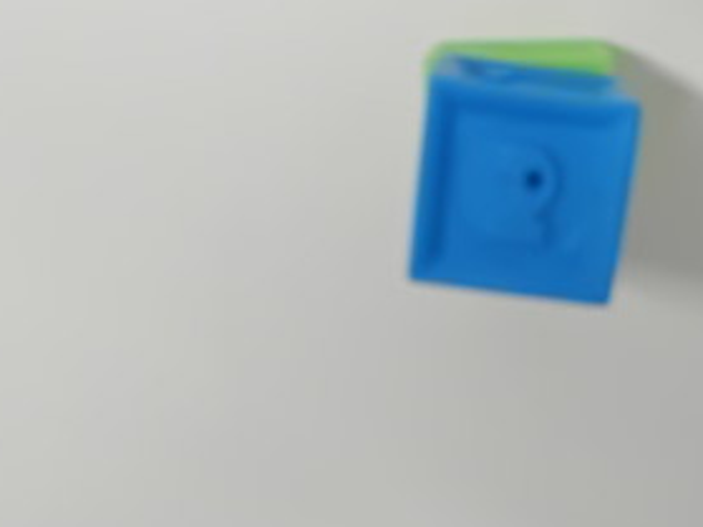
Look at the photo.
- Which is the closer of the two, the point at column 427, row 271 or the point at column 689, row 407? Answer in a sentence.
- In the comparison between the point at column 427, row 271 and the point at column 689, row 407, the closer to the camera is the point at column 427, row 271.
- Depth comparison between the point at column 56, row 498 and the point at column 442, row 260: which is farther? Answer in a sentence.
- For the point at column 56, row 498 versus the point at column 442, row 260, the deeper object is the point at column 56, row 498.
- Does the point at column 250, row 293 lie beyond 100 cm of the camera?
- nope
